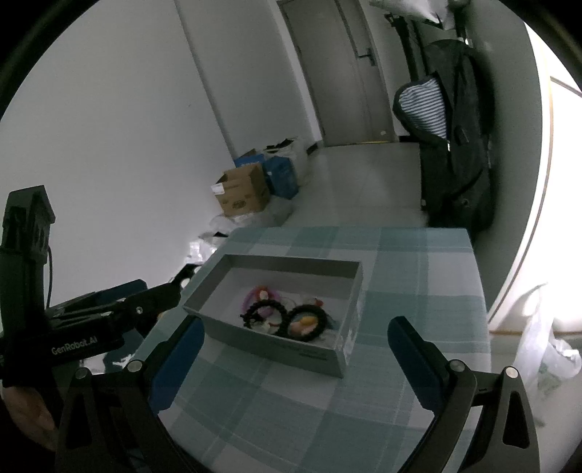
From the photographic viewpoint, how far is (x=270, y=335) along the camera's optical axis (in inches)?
6.68

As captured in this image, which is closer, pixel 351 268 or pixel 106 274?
pixel 351 268

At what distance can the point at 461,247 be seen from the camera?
9.87 inches

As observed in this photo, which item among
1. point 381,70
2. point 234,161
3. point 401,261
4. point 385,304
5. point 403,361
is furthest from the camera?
point 381,70

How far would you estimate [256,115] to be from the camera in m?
1.49

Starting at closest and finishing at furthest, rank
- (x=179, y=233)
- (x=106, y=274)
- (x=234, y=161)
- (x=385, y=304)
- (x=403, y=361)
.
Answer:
(x=403, y=361) < (x=385, y=304) < (x=106, y=274) < (x=179, y=233) < (x=234, y=161)

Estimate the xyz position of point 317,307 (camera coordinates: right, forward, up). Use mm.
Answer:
(22, 231, -58)

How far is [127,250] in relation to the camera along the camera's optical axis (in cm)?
82.2

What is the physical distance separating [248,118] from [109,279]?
1397mm

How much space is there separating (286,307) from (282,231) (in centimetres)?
18.3

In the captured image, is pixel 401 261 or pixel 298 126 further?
pixel 298 126

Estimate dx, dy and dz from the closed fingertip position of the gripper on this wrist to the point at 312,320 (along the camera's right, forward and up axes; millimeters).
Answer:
(15, 89, -31)

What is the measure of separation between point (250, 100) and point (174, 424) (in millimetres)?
1853

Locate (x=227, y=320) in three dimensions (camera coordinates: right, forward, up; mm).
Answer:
(-90, 276, -89)

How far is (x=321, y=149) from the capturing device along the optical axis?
7.745 ft

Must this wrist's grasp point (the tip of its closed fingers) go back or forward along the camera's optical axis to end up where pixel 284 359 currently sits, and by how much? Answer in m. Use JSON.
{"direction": "forward", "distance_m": 0.069}

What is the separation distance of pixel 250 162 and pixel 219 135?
0.908 feet

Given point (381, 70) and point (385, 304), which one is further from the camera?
point (381, 70)

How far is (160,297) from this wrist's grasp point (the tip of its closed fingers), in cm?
9.6

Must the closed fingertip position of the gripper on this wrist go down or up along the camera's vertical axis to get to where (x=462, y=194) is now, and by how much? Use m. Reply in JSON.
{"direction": "up", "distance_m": 0.153}

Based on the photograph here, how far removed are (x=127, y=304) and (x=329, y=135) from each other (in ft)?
8.69

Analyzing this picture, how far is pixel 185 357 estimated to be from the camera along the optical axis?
78mm

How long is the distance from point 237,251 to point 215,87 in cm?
135.4

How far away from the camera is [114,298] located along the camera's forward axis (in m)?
0.16

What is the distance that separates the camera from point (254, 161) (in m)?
1.28

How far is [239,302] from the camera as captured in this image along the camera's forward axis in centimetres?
29.6

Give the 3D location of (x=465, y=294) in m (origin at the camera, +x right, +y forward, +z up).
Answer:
(0.192, 0.199, -0.047)
